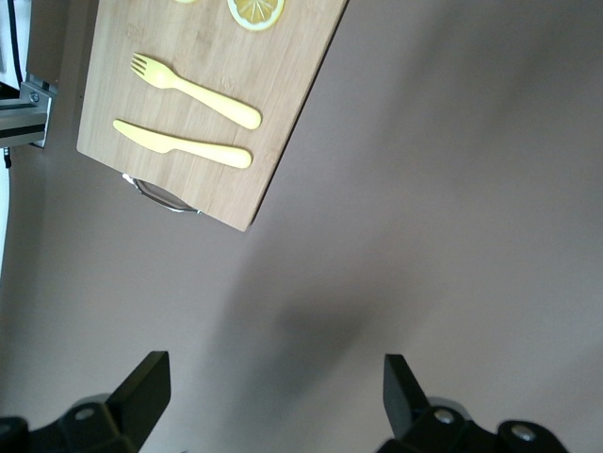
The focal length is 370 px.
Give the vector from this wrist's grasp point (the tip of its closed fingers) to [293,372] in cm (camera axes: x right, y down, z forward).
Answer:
(-0.5, 15.8, 38.7)

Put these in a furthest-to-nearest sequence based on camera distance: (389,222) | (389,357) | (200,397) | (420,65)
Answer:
(200,397), (389,222), (420,65), (389,357)

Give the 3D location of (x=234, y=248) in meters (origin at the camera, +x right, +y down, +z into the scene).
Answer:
(-0.093, 0.028, 0.488)

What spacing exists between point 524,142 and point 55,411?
2.897ft

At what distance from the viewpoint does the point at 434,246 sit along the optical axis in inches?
17.43

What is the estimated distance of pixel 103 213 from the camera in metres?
0.500

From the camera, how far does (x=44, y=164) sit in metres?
0.487

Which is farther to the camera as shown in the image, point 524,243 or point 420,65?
point 524,243

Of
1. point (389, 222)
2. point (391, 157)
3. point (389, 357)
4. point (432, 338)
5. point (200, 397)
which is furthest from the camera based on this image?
point (200, 397)

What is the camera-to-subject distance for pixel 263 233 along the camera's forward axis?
0.474m

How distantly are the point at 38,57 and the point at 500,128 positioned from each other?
0.535 m

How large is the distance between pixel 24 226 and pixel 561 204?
2.328ft

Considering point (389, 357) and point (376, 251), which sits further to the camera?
point (376, 251)

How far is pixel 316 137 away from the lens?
0.418 meters

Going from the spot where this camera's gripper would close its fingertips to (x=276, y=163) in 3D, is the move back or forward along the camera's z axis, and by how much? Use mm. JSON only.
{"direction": "forward", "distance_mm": 272}

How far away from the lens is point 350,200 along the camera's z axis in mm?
438

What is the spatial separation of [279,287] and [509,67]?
1.202ft

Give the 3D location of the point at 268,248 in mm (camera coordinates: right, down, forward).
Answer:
(-47, 27, 481)

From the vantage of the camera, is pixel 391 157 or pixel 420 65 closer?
pixel 420 65

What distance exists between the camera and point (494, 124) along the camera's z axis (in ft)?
1.251

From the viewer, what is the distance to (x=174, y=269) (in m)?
0.516

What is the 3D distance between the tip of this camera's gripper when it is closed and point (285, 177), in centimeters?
30.3

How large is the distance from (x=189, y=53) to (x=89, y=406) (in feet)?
1.233

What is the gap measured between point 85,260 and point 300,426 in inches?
16.62

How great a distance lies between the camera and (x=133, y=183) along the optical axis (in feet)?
1.547

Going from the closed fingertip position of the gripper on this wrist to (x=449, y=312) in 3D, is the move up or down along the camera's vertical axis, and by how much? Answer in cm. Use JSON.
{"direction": "down", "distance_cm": 5.0}

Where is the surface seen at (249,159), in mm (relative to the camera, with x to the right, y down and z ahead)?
(-63, -78, 421)
